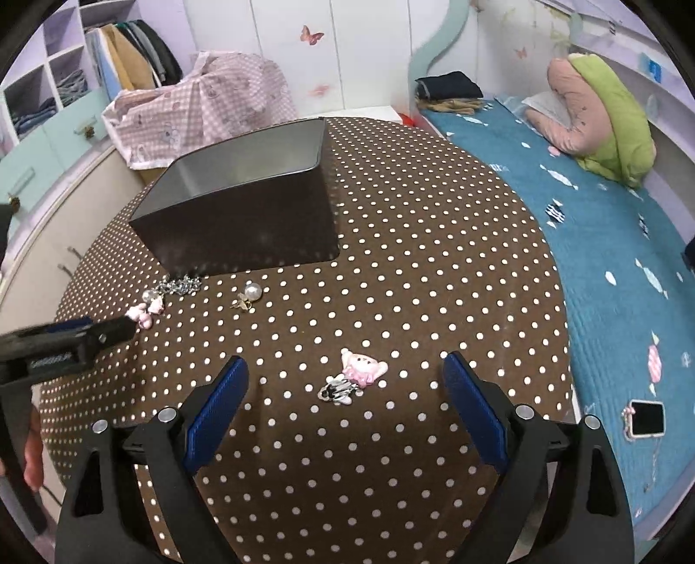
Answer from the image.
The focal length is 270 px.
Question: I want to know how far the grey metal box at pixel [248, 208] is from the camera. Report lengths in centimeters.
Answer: 14.3 centimetres.

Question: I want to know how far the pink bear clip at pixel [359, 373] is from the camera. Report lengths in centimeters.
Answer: 12.6 centimetres.

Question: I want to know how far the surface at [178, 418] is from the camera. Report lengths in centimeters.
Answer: 6.5 centimetres.

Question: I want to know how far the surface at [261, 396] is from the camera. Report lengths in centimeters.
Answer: 13.1 centimetres.

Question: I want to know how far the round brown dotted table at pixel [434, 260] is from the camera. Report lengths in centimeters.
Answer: 16.9 centimetres.

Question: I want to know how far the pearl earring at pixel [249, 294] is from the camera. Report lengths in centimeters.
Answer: 16.4 centimetres.

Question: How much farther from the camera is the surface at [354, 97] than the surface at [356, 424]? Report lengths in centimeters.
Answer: 113.7 centimetres.

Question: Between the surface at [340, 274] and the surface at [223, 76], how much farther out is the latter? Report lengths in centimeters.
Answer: 48.0 centimetres.

